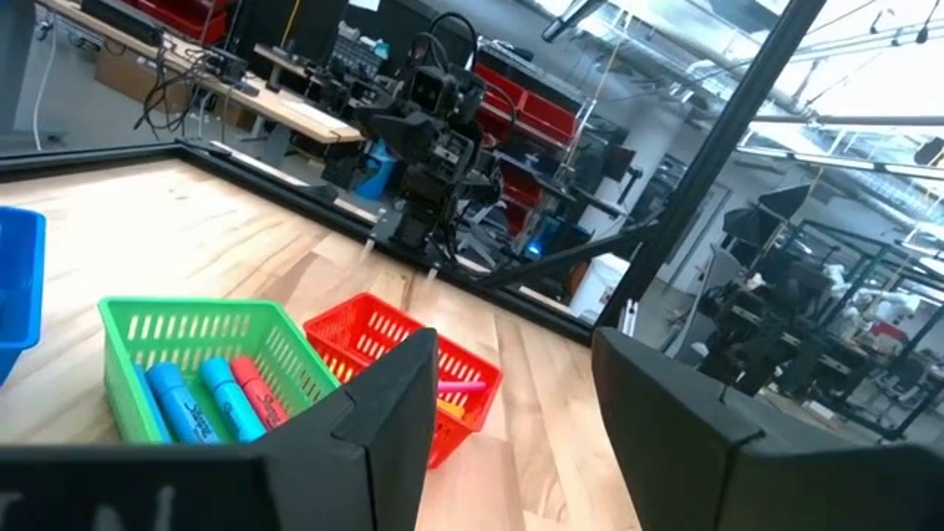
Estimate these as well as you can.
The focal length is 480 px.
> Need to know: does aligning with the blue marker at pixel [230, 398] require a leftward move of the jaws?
Yes
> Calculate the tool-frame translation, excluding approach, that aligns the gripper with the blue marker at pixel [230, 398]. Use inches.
6.6 inches to the left, then 5.0 inches down
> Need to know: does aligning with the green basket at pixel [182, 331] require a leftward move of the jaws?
Yes
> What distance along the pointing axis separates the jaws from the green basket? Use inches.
7.3 inches
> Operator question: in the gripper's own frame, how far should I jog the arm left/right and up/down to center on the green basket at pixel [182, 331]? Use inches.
8.1 inches to the left, then 3.6 inches down
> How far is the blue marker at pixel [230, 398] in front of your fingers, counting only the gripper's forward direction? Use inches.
6.4 inches
